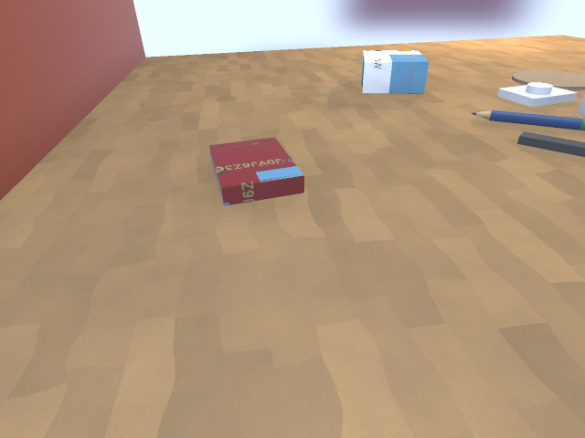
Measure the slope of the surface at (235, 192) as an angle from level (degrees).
approximately 90°
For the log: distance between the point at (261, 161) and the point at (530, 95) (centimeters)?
approximately 33.1 centimetres
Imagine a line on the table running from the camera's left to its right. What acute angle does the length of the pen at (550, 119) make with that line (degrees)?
approximately 27°
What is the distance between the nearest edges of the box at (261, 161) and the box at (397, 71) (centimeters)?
approximately 21.4 centimetres
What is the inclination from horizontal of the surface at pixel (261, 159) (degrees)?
approximately 0°
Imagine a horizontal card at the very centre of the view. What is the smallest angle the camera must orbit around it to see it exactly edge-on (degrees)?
approximately 32°
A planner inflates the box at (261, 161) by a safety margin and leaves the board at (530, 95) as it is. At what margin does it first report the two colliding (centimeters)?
approximately 29.4 centimetres
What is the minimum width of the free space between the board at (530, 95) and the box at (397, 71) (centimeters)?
approximately 8.3 centimetres
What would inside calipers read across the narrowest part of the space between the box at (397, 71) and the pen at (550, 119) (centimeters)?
approximately 10.1 centimetres
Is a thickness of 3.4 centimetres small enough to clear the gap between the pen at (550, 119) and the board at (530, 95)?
yes
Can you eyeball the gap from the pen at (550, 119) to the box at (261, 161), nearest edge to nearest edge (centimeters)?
approximately 20.8 centimetres
